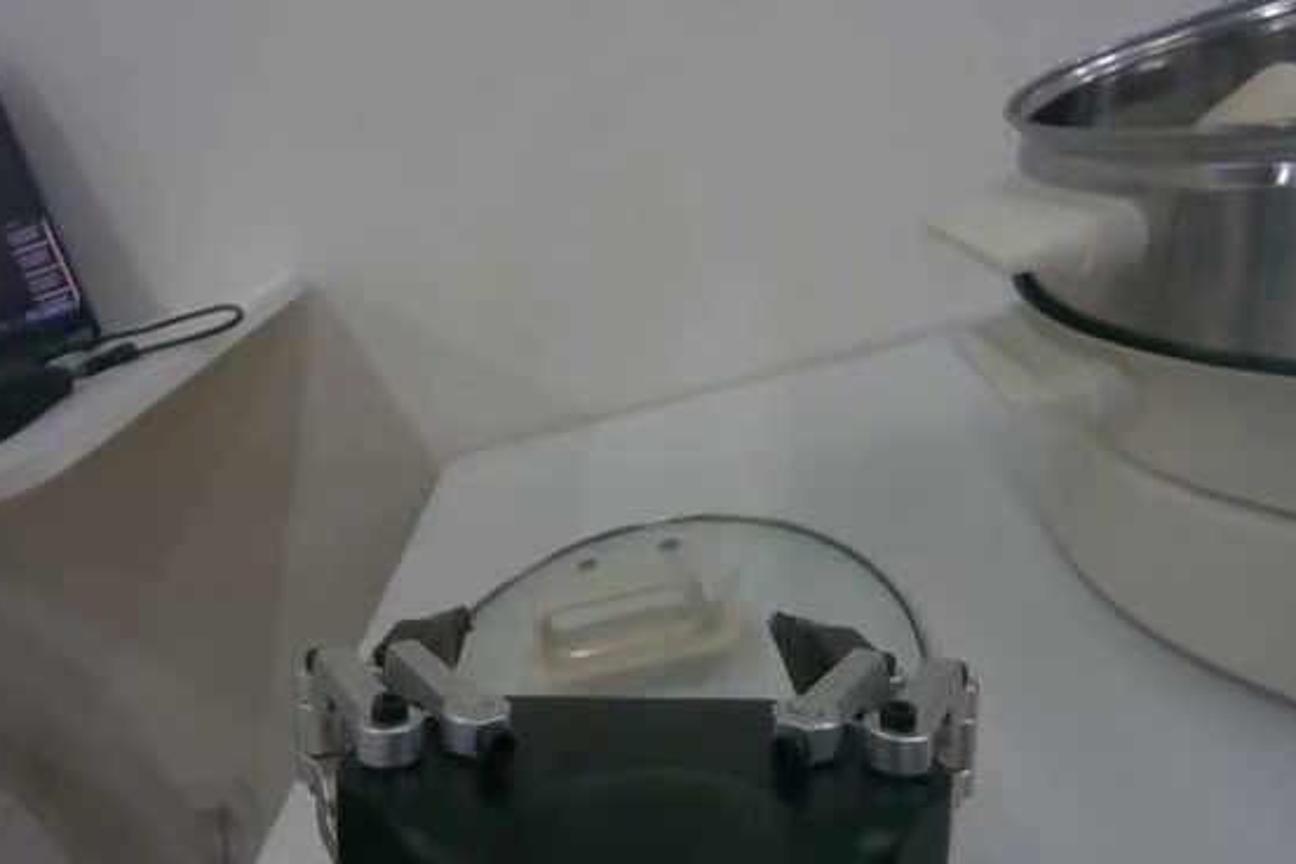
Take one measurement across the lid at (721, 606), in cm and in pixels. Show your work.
Physical span ~ 25.8 cm
Opposite edges: (483, 603), (910, 610)
Span in pixels = sqrt((910 - 483)**2 + (610 - 603)**2) = 427 px
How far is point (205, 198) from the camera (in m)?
0.642
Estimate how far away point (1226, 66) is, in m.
0.362
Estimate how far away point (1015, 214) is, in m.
0.284
